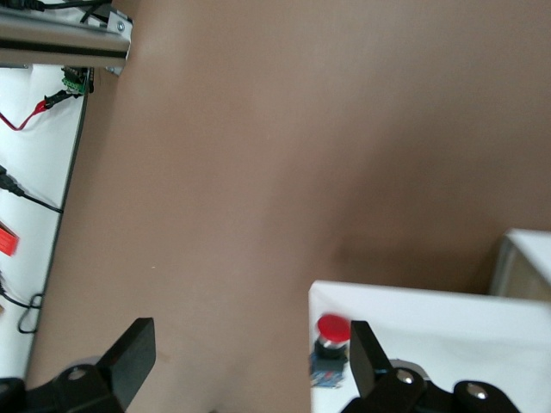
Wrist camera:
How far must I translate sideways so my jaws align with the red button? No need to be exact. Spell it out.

right by six centimetres

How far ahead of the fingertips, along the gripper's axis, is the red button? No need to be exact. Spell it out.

fourteen centimetres

